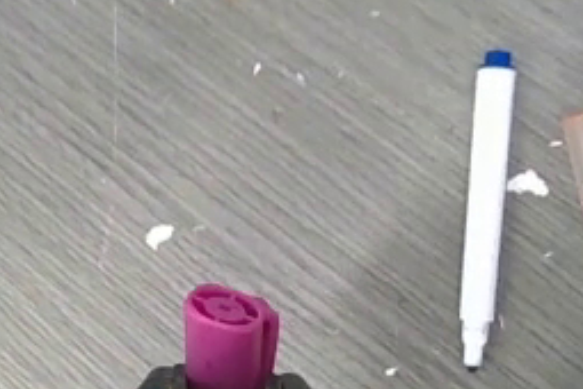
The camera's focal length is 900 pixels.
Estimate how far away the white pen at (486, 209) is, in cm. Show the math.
Actual size: about 8.5 cm
Opposite edges: (474, 369), (498, 50)
Apparent size = sqrt((498 - 474)^2 + (369 - 50)^2) = 320 px
Depth = focal length * actual size / apparent size = 900 * 8.5 / 320 = 23.9 cm
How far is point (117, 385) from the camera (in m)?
0.279
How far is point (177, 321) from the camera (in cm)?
27.2
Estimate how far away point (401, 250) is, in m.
0.251
